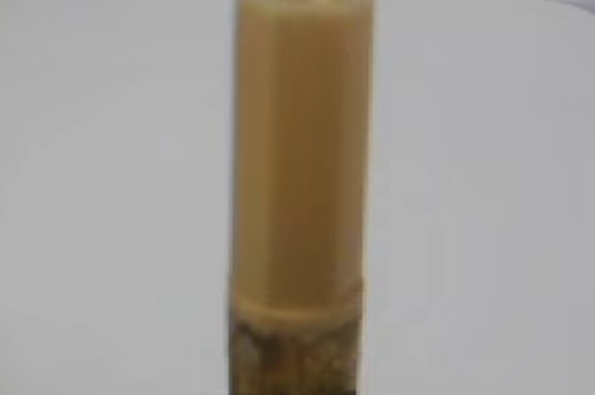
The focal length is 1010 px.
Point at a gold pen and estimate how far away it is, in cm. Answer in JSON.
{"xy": [301, 23], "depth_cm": 8.5}
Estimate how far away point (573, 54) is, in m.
0.701
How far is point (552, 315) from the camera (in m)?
0.458
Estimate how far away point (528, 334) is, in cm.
44.7
